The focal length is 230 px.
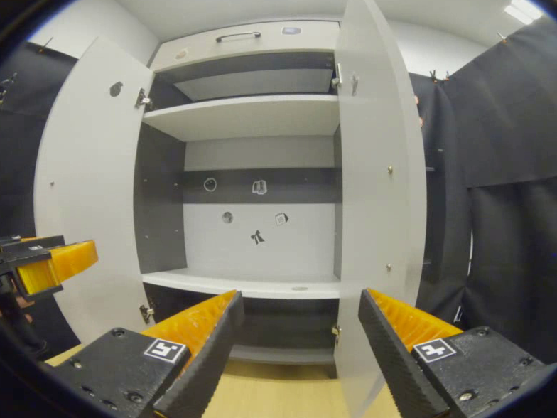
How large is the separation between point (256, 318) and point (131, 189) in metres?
0.499

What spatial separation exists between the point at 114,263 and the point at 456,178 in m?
1.326

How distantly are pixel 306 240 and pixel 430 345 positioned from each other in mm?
638

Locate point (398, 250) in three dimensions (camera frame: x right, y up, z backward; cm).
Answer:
(9.9, -4.0, -16.7)

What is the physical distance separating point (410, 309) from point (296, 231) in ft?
1.965

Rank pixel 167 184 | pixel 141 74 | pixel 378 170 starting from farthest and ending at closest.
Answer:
pixel 167 184
pixel 141 74
pixel 378 170

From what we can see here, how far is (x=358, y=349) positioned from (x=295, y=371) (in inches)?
16.54

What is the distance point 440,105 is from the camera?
855 millimetres

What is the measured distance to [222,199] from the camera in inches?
28.52

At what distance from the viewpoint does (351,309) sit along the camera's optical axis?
0.316m

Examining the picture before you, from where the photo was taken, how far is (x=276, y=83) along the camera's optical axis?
0.577 m

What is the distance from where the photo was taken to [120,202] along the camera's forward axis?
418 millimetres

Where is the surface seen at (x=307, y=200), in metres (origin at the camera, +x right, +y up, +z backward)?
(0.088, 0.031, -0.693)

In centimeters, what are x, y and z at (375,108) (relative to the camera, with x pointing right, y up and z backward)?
(10.3, 12.5, -20.9)

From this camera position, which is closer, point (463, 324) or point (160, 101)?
point (160, 101)

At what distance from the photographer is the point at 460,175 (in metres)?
0.835

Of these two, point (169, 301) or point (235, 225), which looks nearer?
point (169, 301)

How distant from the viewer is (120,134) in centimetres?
39.2

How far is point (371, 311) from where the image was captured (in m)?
0.117

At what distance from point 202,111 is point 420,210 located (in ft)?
1.556

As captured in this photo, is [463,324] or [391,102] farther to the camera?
[463,324]

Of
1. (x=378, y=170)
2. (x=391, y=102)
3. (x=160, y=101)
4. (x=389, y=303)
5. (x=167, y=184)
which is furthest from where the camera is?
(x=167, y=184)

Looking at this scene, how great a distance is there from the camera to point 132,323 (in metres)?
0.399
